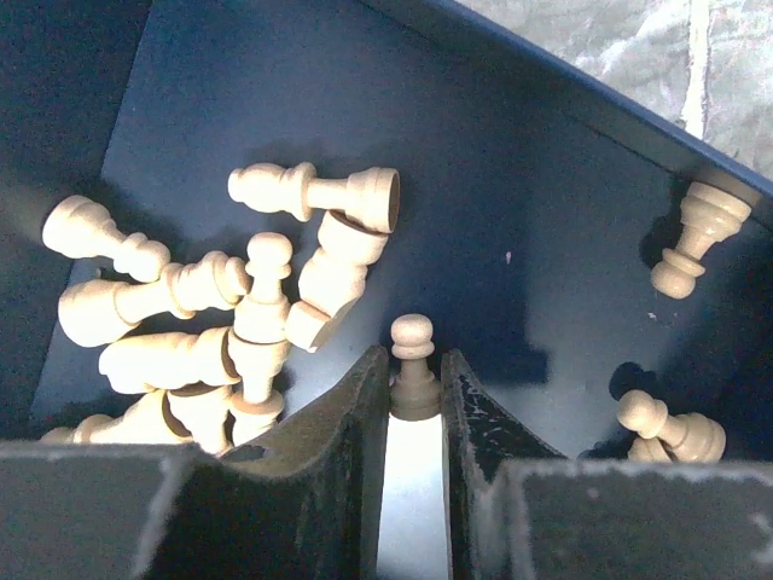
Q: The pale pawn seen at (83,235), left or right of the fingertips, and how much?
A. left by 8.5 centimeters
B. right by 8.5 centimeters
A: A. left by 8.5 centimeters
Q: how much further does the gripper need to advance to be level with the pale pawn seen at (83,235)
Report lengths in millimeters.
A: 14 millimeters.
